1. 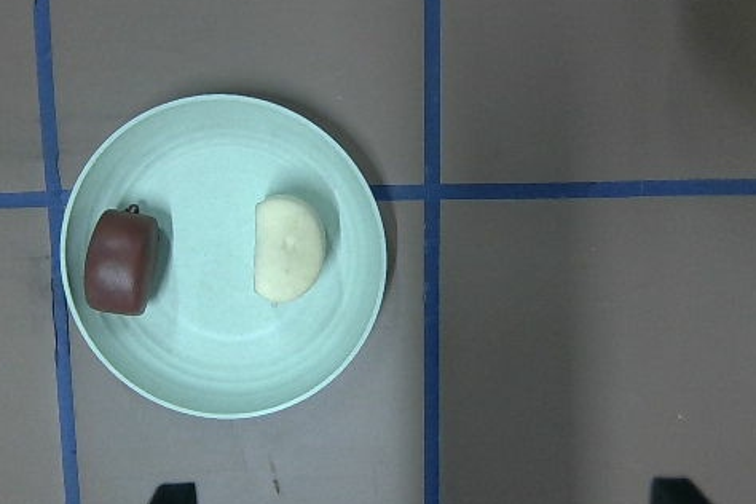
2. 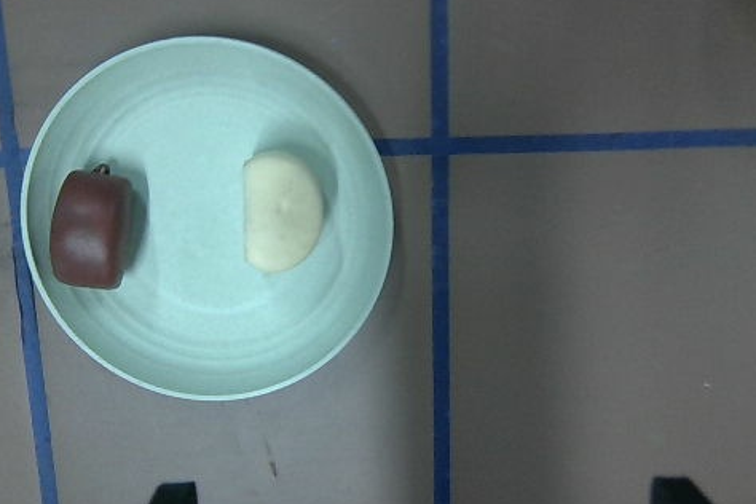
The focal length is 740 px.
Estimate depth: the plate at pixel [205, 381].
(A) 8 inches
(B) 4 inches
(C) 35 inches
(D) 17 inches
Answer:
D
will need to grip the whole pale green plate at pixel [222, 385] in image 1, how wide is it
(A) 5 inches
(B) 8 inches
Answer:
B
